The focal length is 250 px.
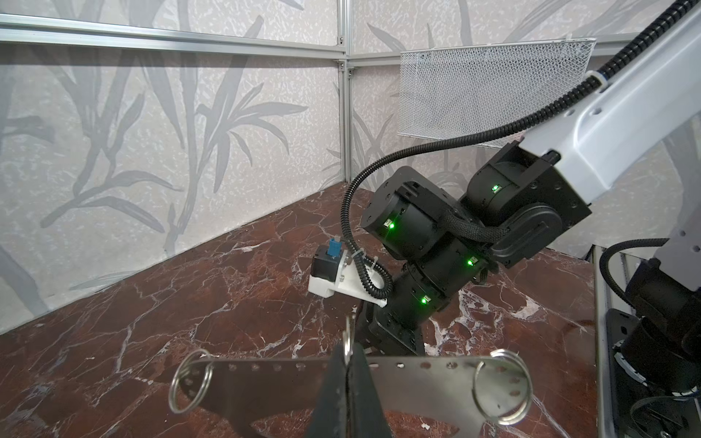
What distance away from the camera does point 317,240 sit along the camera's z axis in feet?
1.93

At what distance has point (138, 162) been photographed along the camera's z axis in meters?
0.49

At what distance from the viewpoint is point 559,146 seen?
0.18 meters

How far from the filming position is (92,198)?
1.484ft

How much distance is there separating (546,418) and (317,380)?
341 mm

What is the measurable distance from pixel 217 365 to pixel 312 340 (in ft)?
0.95

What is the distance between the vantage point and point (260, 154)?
685mm

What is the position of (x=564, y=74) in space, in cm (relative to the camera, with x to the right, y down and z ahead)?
(40.5, -25.4, 46.3)

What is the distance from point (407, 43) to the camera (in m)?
0.67

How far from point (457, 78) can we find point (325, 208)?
1.525ft

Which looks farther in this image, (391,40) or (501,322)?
(391,40)

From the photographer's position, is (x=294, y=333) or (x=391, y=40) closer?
(x=294, y=333)

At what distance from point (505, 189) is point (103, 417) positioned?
1.605 ft

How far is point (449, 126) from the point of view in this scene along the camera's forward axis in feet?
2.13

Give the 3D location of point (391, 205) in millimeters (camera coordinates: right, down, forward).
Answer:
(37, -10, 215)

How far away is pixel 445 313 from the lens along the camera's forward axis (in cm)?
40.8

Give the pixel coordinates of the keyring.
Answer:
(207,382)

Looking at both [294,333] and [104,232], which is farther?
[104,232]
